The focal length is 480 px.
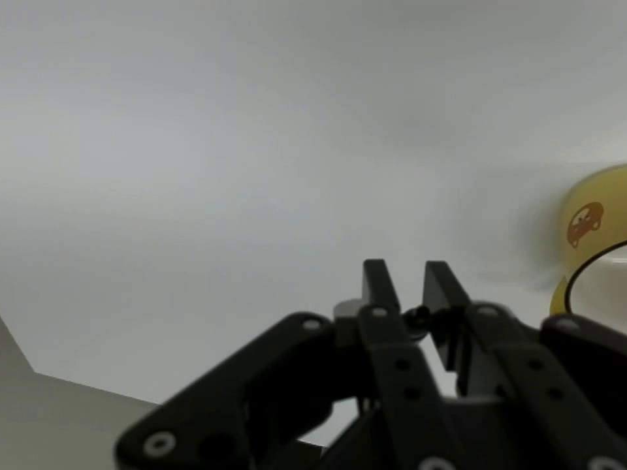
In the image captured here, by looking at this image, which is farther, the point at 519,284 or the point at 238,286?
the point at 238,286

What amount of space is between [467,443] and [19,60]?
1.417ft

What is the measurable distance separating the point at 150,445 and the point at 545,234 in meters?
0.344

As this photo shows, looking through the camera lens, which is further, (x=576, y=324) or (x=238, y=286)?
(x=238, y=286)

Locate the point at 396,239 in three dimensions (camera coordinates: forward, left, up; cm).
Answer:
(39.8, -6.9, -0.4)

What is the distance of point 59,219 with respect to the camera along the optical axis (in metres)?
0.491

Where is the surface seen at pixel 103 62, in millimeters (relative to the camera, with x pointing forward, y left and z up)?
(366, 158, 130)

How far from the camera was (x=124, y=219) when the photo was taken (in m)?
0.466

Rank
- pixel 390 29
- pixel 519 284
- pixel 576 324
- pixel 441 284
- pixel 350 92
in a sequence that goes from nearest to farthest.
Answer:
pixel 576 324 → pixel 441 284 → pixel 390 29 → pixel 350 92 → pixel 519 284

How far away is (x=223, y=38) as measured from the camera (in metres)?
0.330

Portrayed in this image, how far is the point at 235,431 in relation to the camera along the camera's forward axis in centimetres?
8.8

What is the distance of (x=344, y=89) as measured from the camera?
0.329m

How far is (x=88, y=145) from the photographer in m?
0.420

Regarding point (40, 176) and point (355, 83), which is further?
point (40, 176)

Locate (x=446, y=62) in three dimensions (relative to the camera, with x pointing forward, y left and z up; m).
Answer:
(0.301, -0.084, 0.108)

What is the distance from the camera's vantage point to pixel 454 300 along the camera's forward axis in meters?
0.137

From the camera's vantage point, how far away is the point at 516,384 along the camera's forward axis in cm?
9.1

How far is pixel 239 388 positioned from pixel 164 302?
46.0 centimetres

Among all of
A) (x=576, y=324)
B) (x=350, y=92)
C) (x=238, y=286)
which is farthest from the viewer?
(x=238, y=286)

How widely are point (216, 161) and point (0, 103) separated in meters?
0.194

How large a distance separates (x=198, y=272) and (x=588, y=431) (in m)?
0.440

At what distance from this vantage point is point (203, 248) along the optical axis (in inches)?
18.21

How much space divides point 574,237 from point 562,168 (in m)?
0.060
